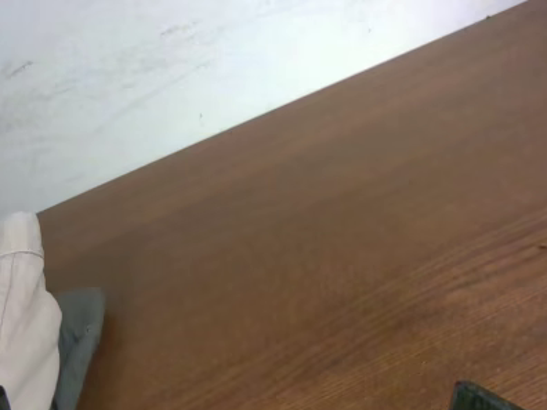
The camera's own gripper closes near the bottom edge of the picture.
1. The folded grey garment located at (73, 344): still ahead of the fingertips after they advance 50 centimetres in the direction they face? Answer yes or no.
no
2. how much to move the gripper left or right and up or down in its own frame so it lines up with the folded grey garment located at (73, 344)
You'd move 0.123 metres to the left and 0.145 metres down.
